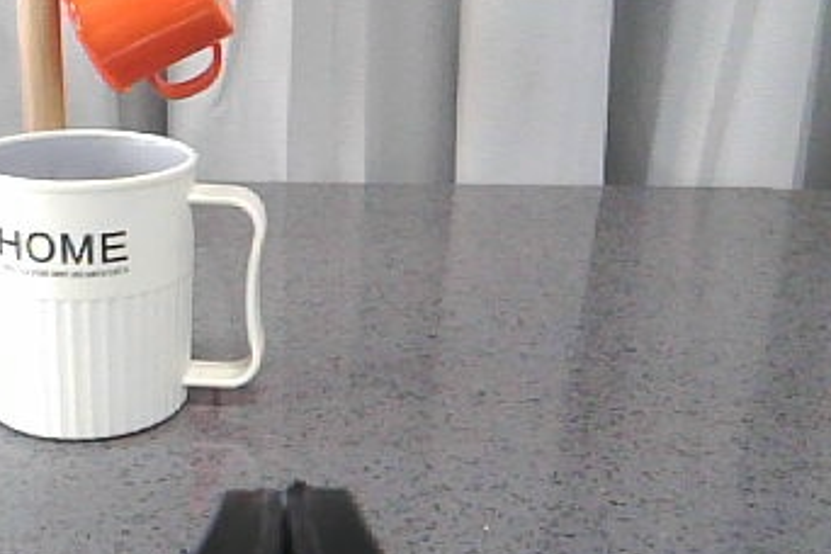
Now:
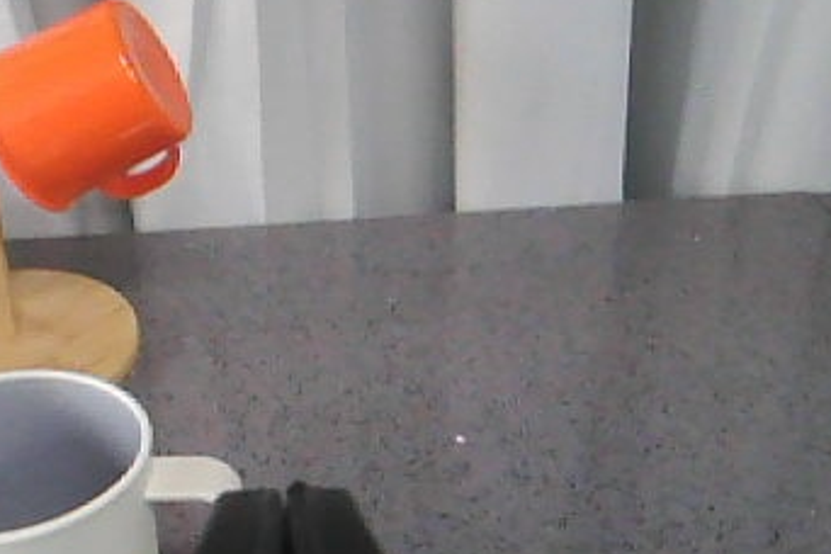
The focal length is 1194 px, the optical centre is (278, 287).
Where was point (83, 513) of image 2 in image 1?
[142, 180]
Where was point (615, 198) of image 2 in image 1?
[597, 182]
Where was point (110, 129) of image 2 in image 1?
[170, 12]
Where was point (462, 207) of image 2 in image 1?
[461, 181]
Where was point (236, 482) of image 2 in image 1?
[265, 204]
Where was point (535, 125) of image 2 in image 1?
[529, 103]
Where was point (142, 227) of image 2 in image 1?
hidden
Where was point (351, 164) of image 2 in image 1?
[365, 132]
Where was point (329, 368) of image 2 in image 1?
[338, 257]
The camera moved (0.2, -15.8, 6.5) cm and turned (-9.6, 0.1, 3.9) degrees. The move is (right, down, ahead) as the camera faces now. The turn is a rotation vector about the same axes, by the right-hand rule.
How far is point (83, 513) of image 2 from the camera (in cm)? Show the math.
Same point in image 1: (142, 180)
Lens distortion: small
Without the rotation = (142, 180) rotated by (9.6, -0.1, -3.9) degrees = (122, -17)
Disparity in y = -17 − 513 = -530 px
Pixels from centre = -17 − 287 = -304 px
Depth = (focal length × move down − pixels from centre × move ahead) / disparity = (1194 × (-15.8) − (-304) × 6.5) / (-530) = (-18865.2 − (-1976)) / (-530) = -16889.2 / (-530) = 31.9 cm
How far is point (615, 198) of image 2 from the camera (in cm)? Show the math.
Same point in image 1: (597, 182)
Lens distortion: small
Without the rotation = (597, 182) rotated by (9.6, -0.1, -3.9) degrees = (590, -47)
Disparity in y = -47 − 198 = -245 px
Pixels from centre = -47 − 287 = -334 px
Depth = (focal length × move down − pixels from centre × move ahead) / disparity = (1194 × (-15.8) − (-334) × 6.5) / (-245) = (-18865.2 − (-2171)) / (-245) = -16694.2 / (-245) = 68.1 cm
